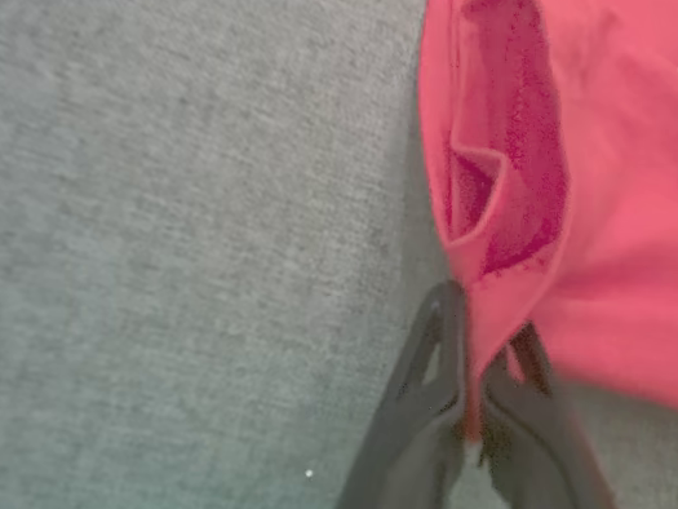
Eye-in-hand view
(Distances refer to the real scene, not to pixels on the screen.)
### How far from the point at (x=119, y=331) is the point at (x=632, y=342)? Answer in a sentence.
Between the point at (x=632, y=342) and the point at (x=119, y=331), the distance is 9.5 centimetres.

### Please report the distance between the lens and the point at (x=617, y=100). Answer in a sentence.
Along the camera's viewing axis, the point at (x=617, y=100) is 13.9 centimetres out.

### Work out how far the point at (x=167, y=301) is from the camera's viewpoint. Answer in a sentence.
The distance between the lens and the point at (x=167, y=301) is 11.0 centimetres.

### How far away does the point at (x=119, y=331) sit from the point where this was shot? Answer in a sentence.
The distance from the camera to the point at (x=119, y=331) is 10.8 centimetres.

